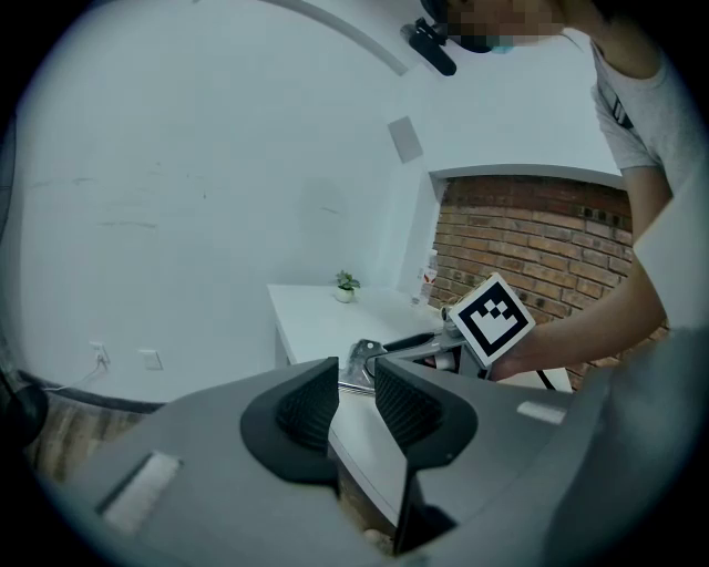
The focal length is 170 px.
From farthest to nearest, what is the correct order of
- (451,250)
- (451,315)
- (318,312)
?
(451,250), (318,312), (451,315)

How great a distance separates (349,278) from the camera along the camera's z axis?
0.511 meters

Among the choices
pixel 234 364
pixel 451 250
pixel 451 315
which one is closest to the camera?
pixel 451 315

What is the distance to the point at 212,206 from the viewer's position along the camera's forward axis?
0.416 metres

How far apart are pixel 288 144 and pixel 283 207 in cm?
24.2

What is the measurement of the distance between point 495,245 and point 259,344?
3.630 ft

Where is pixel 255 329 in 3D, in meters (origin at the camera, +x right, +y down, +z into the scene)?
(-0.404, 0.199, 0.601)

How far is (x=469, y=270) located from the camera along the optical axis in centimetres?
70.2

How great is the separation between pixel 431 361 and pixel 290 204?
24.91 inches

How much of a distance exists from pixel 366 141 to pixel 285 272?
0.699m

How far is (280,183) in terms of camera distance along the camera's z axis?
1.710ft

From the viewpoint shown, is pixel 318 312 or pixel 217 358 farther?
pixel 217 358

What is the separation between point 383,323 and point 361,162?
2.288 ft

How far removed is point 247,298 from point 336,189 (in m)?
0.555

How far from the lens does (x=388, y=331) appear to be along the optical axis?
1.276ft

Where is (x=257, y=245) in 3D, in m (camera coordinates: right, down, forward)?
(-0.347, -0.124, 0.537)

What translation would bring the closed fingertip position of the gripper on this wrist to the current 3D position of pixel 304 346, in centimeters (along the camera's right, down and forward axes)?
(-9.7, 6.1, 16.1)

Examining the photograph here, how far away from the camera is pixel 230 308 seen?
0.531m

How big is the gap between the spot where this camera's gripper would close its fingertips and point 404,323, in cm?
37.1

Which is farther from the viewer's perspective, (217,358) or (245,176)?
(217,358)

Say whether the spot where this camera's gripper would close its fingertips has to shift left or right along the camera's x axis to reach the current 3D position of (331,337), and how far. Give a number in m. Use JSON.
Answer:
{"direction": "left", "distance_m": 0.055}

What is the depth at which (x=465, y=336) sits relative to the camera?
13.1 cm

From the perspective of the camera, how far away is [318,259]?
2.246 feet

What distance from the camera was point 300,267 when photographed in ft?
2.134

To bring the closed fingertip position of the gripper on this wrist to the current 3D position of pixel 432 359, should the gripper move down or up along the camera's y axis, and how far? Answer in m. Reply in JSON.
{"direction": "down", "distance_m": 0.033}

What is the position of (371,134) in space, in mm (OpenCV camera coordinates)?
(76, -698, 650)
